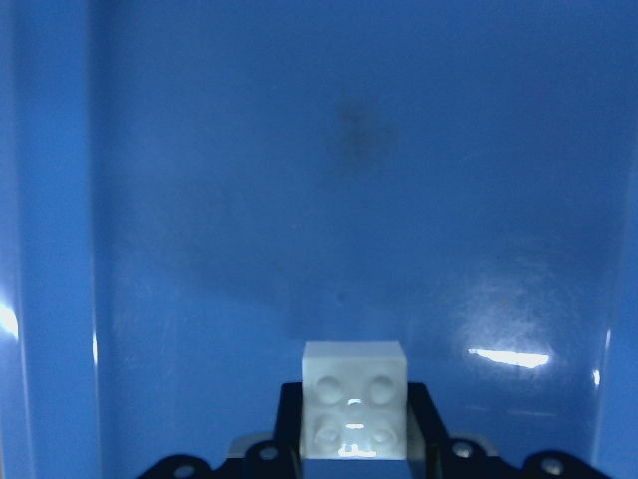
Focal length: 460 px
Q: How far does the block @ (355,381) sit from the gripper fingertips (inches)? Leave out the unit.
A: 1.1
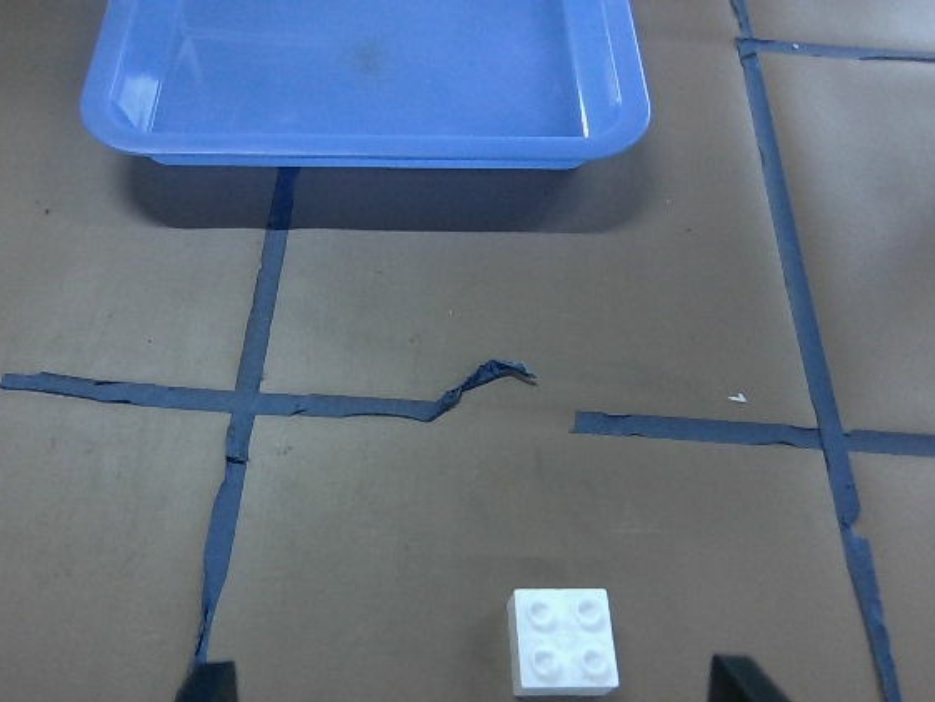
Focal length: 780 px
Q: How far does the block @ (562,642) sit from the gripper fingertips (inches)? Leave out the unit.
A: 3.9
